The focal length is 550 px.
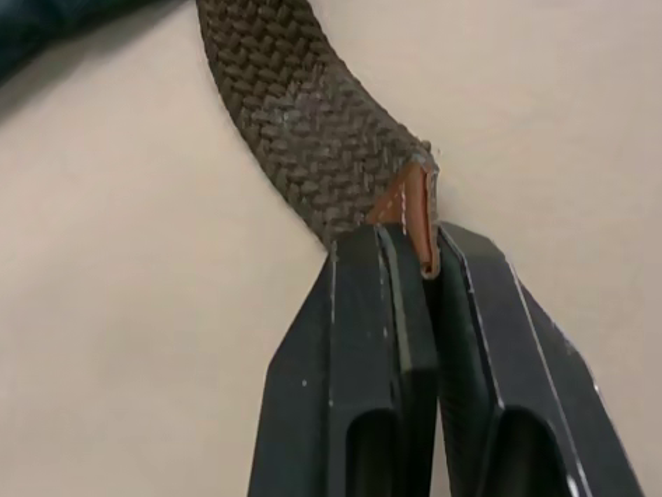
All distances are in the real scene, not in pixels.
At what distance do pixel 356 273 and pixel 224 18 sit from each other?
0.125 meters

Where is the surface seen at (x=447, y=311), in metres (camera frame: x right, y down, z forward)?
(0.015, 0.008, 0.072)

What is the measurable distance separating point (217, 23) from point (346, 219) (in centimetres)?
8.3

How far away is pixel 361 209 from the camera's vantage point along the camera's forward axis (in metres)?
0.127

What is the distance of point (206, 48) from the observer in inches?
6.85

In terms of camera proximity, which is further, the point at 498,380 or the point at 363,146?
the point at 363,146

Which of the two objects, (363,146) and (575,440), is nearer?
(575,440)

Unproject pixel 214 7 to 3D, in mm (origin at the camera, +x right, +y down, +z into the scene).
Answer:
(-35, -74, 170)

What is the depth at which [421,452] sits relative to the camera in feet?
0.212

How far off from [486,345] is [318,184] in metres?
0.080

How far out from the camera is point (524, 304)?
0.067 m

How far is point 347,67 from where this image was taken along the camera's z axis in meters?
0.161

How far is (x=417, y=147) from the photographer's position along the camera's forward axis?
0.421 feet

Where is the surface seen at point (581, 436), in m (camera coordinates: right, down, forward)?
(0.026, 0.020, 0.056)

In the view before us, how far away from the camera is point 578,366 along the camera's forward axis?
6.2cm

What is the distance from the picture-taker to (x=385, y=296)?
68 millimetres

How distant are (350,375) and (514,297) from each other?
0.024 m

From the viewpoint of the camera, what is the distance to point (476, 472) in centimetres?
6.2

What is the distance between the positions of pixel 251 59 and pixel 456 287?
11.2 cm
